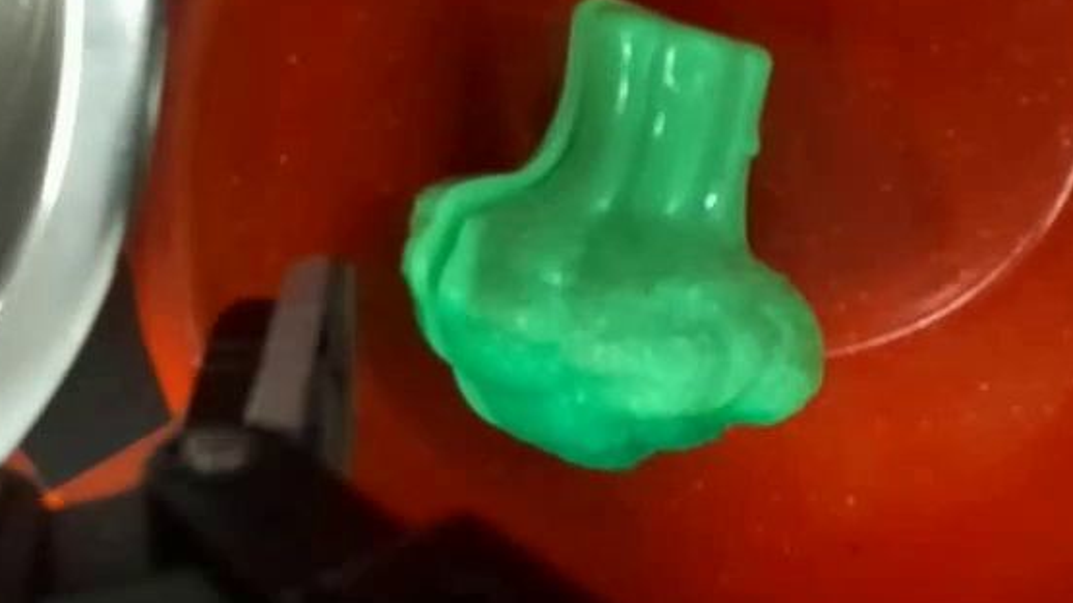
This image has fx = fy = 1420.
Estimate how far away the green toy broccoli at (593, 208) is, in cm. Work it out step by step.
Real span ≈ 5.3 cm
Opposite edges: (566, 61), (641, 462)
Span in the image = sqrt((641 - 566)^2 + (462 - 61)^2) = 408 px
Distance = focal length * real span / span in the image = 1420 * 5.3 / 408 = 18.4 cm
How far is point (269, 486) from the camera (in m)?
0.111
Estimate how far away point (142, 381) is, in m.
0.241
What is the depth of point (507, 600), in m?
0.092
